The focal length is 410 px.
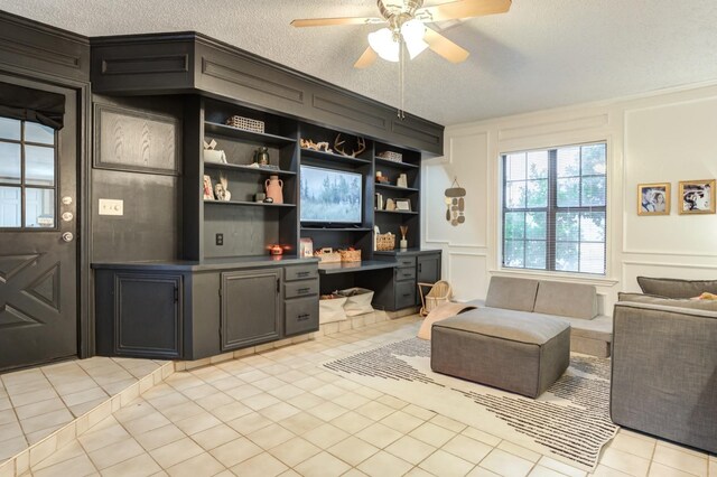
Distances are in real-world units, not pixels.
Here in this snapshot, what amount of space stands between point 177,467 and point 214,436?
310 mm

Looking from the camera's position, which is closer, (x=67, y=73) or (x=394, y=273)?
(x=67, y=73)

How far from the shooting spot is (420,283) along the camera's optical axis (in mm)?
5402

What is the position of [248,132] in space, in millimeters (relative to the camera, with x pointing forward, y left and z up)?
(3809, 1030, 988)

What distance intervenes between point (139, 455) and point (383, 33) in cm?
264

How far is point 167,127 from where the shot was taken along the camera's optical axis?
358cm

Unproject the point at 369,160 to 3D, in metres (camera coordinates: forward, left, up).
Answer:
(5.05, -0.13, 0.96)

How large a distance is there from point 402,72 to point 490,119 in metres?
2.04

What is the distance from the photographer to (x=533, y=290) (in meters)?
4.50

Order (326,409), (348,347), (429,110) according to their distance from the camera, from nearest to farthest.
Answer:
(326,409) < (348,347) < (429,110)

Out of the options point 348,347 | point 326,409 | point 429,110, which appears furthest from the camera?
point 429,110

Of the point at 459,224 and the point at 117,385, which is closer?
the point at 117,385

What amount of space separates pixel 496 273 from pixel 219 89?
3875 mm

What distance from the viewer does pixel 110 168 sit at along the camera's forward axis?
10.7ft

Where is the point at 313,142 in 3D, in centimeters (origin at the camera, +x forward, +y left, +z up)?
(462, 51, 108)

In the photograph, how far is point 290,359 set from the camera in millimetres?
3572

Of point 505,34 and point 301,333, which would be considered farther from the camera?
point 301,333

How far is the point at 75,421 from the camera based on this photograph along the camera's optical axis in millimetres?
2205

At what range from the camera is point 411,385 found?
2998mm

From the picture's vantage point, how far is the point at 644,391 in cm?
226

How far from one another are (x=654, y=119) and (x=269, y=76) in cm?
381

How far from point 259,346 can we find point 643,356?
9.67 feet

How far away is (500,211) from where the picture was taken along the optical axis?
17.2 ft
